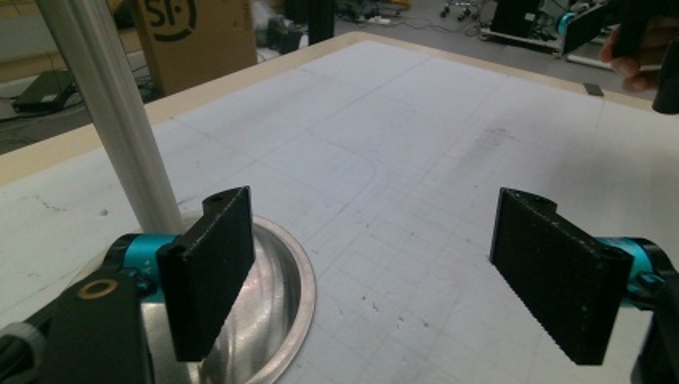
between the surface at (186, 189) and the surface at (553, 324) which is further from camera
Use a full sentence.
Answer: Between the surface at (186, 189) and the surface at (553, 324), the more distant from the lens is the surface at (186, 189).
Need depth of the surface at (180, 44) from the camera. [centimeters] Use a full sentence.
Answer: In this image, the depth of the surface at (180, 44) is roughly 162.3 cm.
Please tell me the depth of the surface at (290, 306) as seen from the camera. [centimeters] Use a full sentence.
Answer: Relative to the camera, the surface at (290, 306) sits at a depth of 20.1 cm.
